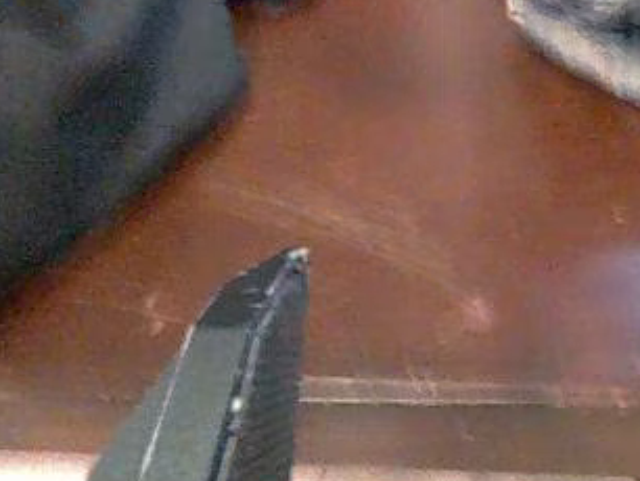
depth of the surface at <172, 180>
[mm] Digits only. 349
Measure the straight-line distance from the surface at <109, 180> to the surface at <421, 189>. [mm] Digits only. 114
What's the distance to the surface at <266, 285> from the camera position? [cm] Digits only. 10.5
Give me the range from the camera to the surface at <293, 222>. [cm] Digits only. 31.9
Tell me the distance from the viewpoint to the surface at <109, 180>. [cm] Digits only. 32.1
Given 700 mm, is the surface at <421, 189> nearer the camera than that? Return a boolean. true
